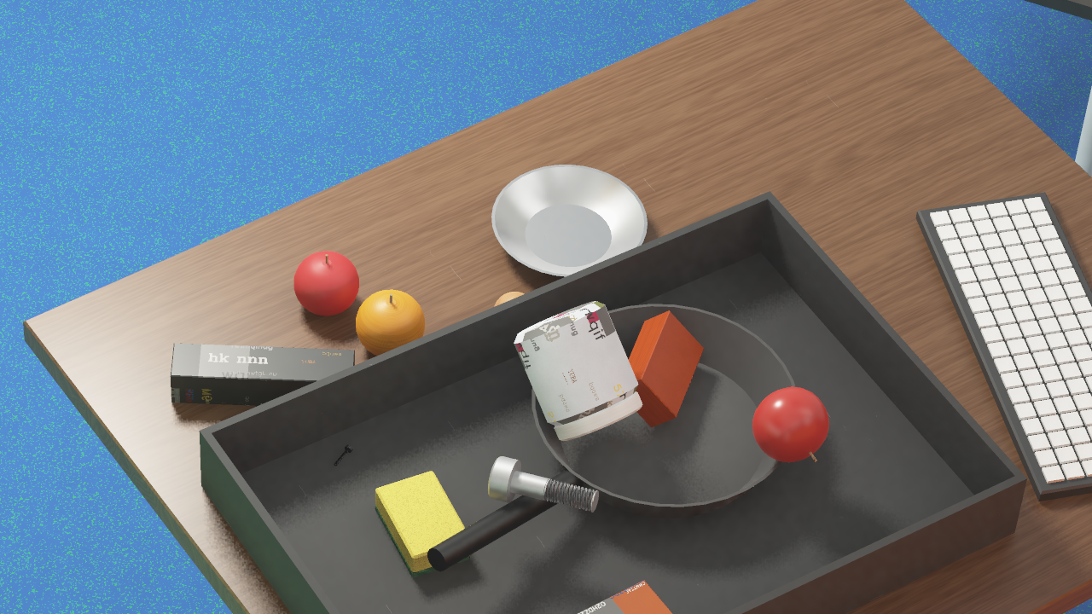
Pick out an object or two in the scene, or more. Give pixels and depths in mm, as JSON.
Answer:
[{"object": "block", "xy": [664, 367], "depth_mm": 3207}, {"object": "jar", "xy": [578, 370], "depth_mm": 3114}]

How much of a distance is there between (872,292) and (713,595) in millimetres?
402

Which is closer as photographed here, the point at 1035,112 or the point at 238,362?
the point at 238,362

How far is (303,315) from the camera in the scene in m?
3.30

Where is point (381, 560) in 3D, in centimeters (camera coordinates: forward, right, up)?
(310.7, -14.3, -22.1)

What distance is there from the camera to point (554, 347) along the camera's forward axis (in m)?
3.11

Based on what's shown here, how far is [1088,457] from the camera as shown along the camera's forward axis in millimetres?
3209

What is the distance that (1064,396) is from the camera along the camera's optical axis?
10.698 ft

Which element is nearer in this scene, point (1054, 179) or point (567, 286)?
point (567, 286)

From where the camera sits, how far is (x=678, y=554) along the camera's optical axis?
3.13 meters

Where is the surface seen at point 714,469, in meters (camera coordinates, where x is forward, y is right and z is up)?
(3.191, 0.150, -0.145)

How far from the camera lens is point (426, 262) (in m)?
3.35

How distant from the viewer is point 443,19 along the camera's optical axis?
4.47m

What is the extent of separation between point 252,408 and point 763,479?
46.0 cm

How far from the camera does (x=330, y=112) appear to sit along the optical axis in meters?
4.34

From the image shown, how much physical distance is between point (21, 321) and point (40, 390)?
0.11 meters

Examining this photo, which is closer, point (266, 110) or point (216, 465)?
point (216, 465)

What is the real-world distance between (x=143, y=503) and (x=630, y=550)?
0.94 meters
